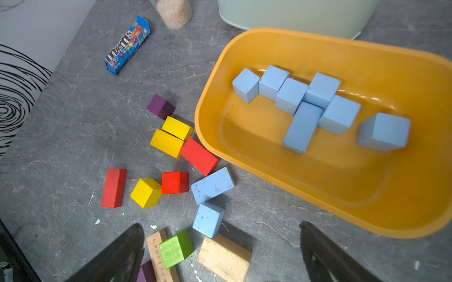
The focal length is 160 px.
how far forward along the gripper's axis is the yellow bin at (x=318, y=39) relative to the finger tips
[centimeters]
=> 14.5 centimeters.
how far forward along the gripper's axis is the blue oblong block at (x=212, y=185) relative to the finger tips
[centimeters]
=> 11.1 centimeters.
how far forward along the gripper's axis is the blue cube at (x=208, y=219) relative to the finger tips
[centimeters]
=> 7.5 centimeters.
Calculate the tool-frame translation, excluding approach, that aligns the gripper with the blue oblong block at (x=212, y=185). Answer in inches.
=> Left: 0.6 inches and down: 2.6 inches.
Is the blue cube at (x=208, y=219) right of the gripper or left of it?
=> Left.
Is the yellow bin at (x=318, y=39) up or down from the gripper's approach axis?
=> Up.
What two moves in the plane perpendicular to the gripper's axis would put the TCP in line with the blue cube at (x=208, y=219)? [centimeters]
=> Left: 1.8 centimeters and down: 8.6 centimeters.
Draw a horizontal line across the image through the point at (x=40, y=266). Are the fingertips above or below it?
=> Above.
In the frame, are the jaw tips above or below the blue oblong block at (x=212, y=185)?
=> Below.
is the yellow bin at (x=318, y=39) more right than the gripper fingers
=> Yes.
